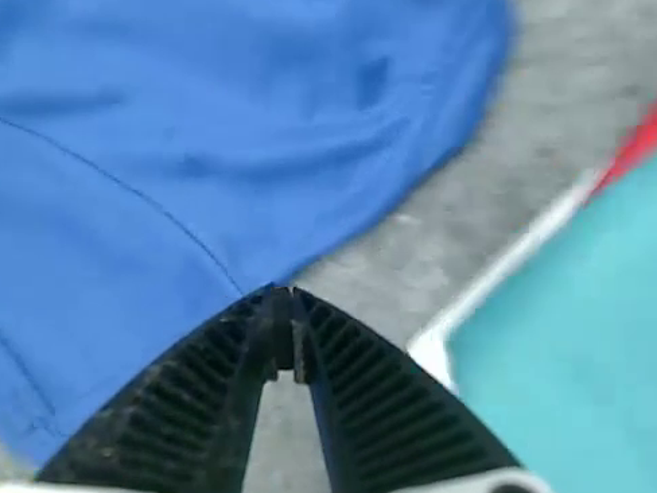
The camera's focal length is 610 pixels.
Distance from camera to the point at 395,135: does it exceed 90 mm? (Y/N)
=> Y.
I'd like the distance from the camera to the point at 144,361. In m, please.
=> 0.232
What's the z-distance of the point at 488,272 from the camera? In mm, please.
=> 219
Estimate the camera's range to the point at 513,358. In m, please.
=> 0.166
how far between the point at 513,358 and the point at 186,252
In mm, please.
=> 115
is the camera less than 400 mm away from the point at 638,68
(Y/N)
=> Y.
